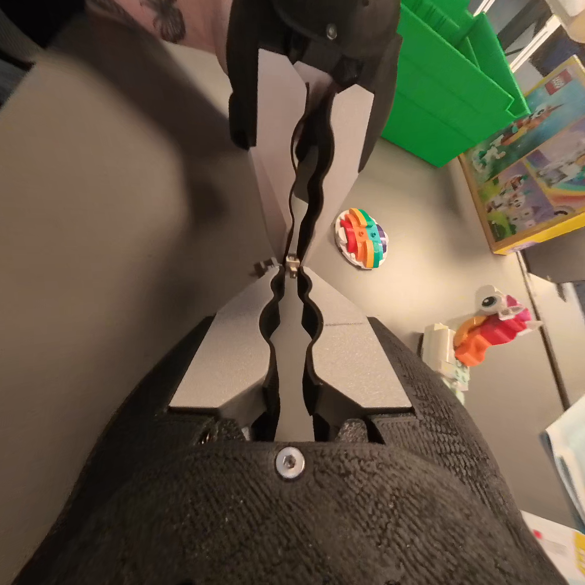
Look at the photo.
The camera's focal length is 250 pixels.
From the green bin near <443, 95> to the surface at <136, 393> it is 0.372 meters.
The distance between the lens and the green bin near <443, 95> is 0.264 meters.
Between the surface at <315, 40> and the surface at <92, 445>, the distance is 0.221 meters.
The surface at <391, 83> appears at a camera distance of 0.136 meters.
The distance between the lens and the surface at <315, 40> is 0.117 meters.
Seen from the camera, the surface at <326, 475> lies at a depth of 0.048 meters.
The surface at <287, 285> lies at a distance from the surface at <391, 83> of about 0.137 meters.
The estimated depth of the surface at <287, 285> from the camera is 0.193 meters.
